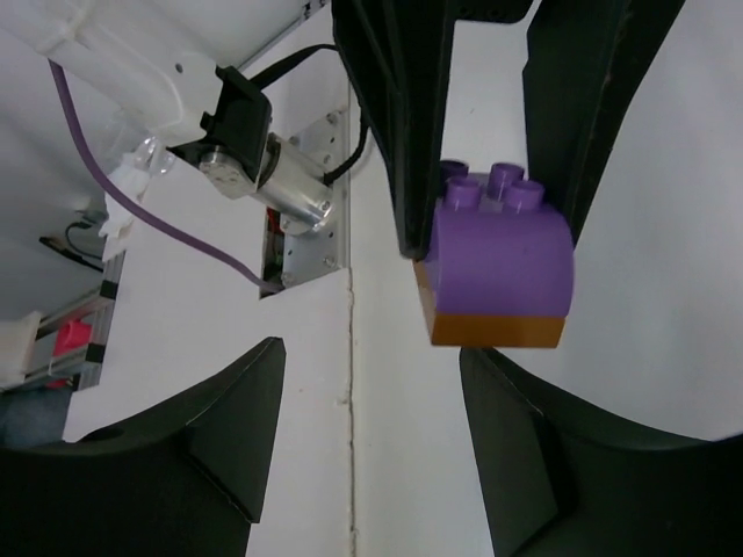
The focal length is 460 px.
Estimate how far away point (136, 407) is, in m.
0.605
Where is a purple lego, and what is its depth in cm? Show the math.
Location: (502, 260)
Opposite edges: (432, 238), (572, 241)
Apparent size = sqrt((572 - 432)^2 + (241 - 238)^2) = 140 px
Real size ≈ 3.2 cm
Depth = focal length * real size / apparent size = 460 * 3.2 / 140 = 10.5 cm
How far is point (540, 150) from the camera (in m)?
0.125
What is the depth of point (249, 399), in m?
0.109
